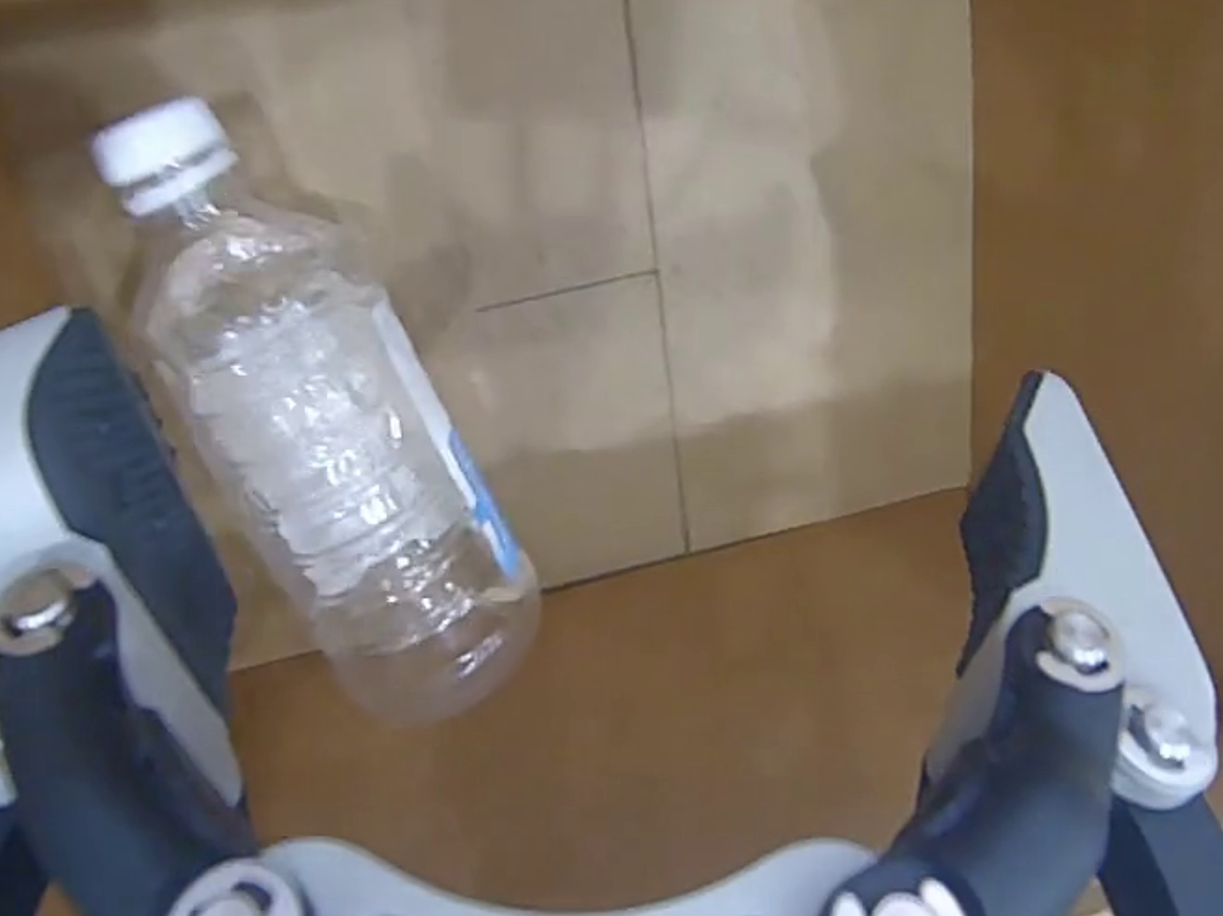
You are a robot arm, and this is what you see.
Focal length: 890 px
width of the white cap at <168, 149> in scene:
0.021 metres
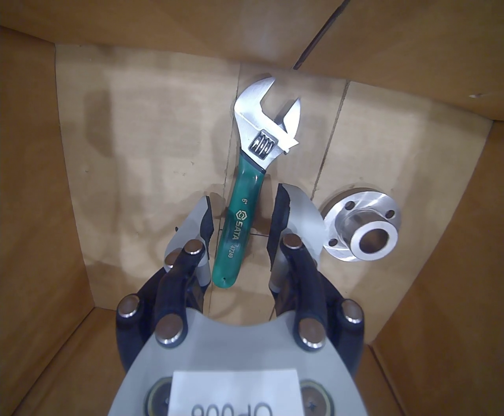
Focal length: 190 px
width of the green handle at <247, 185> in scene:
0.019 metres
